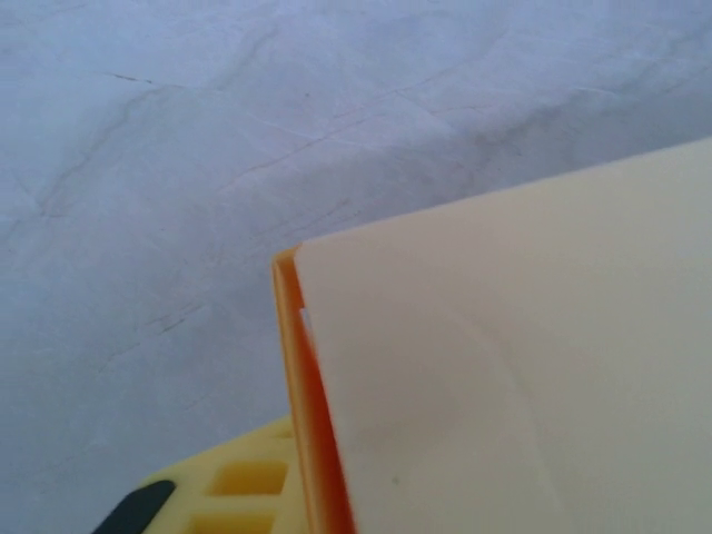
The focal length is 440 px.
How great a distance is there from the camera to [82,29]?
0.650 ft

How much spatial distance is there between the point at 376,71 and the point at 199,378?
14.2 centimetres

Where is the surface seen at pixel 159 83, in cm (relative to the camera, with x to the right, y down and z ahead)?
(-8.2, -7.9, 18.6)

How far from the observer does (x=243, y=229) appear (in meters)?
0.16

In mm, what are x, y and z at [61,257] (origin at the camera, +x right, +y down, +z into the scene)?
(-106, -4, 159)

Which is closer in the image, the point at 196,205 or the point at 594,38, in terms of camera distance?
the point at 196,205

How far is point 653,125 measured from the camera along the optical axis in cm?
17.5

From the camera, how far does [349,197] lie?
16.6 cm

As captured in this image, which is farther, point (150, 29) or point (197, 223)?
point (150, 29)

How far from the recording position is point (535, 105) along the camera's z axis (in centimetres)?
17.9

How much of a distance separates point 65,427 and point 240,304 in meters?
0.07

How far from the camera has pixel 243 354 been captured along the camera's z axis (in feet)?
0.48

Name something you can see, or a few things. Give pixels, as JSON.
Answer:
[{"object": "paper box", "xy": [534, 367]}]

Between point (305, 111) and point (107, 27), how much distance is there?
105 millimetres

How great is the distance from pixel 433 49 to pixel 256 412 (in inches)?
6.50

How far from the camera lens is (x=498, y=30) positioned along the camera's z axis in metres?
0.19

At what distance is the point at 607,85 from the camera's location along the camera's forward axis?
0.18 m

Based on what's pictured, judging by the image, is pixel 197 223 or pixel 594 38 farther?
pixel 594 38
